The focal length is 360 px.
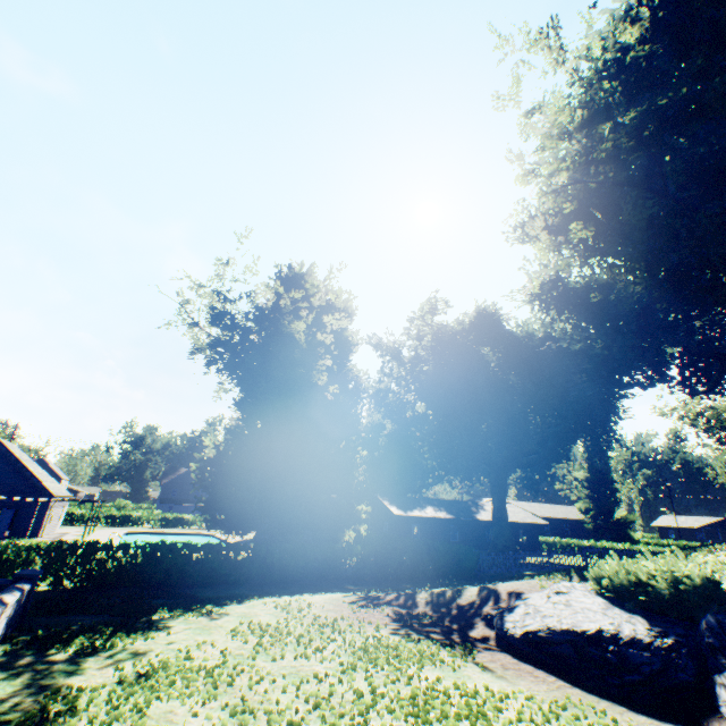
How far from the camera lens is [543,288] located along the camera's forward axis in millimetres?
27812

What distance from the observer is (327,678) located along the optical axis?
638cm

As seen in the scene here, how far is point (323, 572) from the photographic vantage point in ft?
64.5

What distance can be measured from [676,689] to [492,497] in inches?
1419

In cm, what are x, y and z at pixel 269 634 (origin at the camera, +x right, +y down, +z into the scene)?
(-214, 622, 831)

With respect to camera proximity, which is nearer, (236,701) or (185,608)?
(236,701)

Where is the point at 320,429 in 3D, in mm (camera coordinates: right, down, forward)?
(-3289, 5130, 28062)

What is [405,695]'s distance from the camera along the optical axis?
5820 mm

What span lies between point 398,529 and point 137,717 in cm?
3912

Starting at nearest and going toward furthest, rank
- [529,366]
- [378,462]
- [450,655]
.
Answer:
[450,655] → [529,366] → [378,462]

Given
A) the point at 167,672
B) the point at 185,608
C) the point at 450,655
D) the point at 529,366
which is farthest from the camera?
the point at 529,366

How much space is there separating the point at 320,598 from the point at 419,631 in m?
4.40

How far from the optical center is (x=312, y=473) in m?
26.5

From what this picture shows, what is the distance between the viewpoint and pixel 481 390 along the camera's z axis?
43.4m

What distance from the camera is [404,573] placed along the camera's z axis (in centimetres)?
2216

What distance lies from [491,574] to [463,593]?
56.4ft

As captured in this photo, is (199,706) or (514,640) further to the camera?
(514,640)

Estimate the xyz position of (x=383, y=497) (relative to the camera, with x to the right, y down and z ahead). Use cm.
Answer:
(261, 1675, 4522)

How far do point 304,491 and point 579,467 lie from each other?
56.5m

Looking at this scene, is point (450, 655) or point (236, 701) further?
point (450, 655)

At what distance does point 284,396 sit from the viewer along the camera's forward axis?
87.5 ft

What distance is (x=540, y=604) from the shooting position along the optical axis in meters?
8.91

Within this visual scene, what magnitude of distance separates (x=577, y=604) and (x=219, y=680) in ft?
24.9
